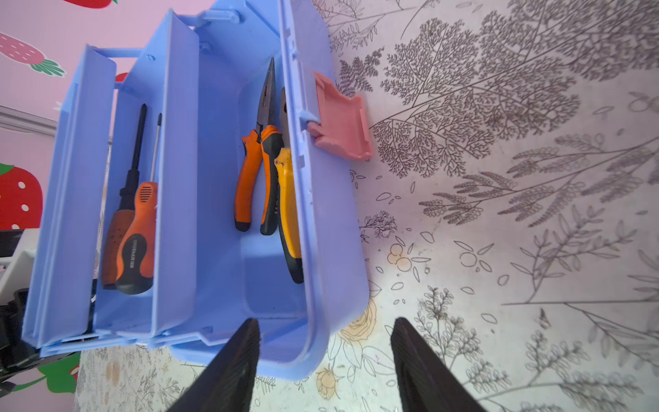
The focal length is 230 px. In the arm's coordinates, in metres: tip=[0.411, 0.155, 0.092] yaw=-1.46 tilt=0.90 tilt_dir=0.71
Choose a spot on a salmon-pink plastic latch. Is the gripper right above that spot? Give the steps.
Salmon-pink plastic latch: at (342, 135)
Where the gripper would land: (336, 327)
Offset right in the image: about -0.011 m (measured in the arm's xy plane; from this camera angle, the point appears right of the landing spot)
Offset up in the image: about 0.103 m
Image right, in the arm's axes = (cos(yaw), sin(yaw)) = (cos(-1.46), sin(-1.46)) = (0.111, -0.994)
Image up, in the arm's axes = (-sin(yaw), cos(yaw)) = (0.994, 0.111)
Move = offset right * image right + offset up * image up = -0.011 * (0.111, -0.994) + 0.103 * (0.994, 0.111) = (0.101, 0.022) m
New position = tip + move = (0.411, 0.155) + (0.101, 0.022) = (0.512, 0.177) m
Length of the move = sqrt(0.101^2 + 0.022^2) = 0.103 m
Lined up (within 0.02 m)? 0.103 >= 0.02, so no
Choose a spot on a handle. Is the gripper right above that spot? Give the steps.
Handle: at (252, 160)
Where the gripper would land: (336, 327)
Offset right in the image: about -0.122 m
Offset up in the image: about 0.117 m
Image right, in the arm's axes = (cos(yaw), sin(yaw)) = (cos(-1.46), sin(-1.46)) = (0.111, -0.994)
Image up, in the arm's axes = (-sin(yaw), cos(yaw)) = (0.994, 0.111)
Move = offset right * image right + offset up * image up = -0.122 * (0.111, -0.994) + 0.117 * (0.994, 0.111) = (0.103, 0.134) m
New position = tip + move = (0.411, 0.155) + (0.103, 0.134) = (0.514, 0.289) m
Length of the move = sqrt(0.103^2 + 0.134^2) = 0.169 m
Lined up (within 0.02 m)? 0.169 >= 0.02, so no
